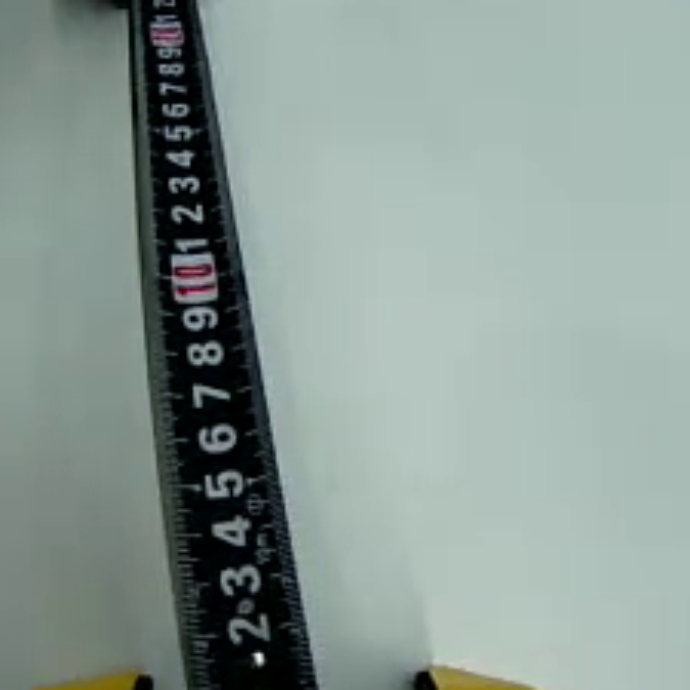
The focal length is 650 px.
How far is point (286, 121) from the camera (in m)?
0.187
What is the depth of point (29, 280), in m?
0.166
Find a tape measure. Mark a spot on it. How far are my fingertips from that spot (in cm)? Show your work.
Where the fingertips would meet: pixel (307, 667), depth ≈ 12.5 cm
Tape measure: pixel (246, 642), depth ≈ 11.7 cm
Ahead = object depth - fingertip depth = 11.7 - 12.5 = -0.8 cm
Right of the fingertips ≈ -1.2 cm
Down from the fingertips ≈ -1.0 cm
Distance = √(ahead² + right² + down²) = √((-0.8)² + (-1.2)² + (-1.0)²) = 1.8 cm
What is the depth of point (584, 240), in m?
0.170
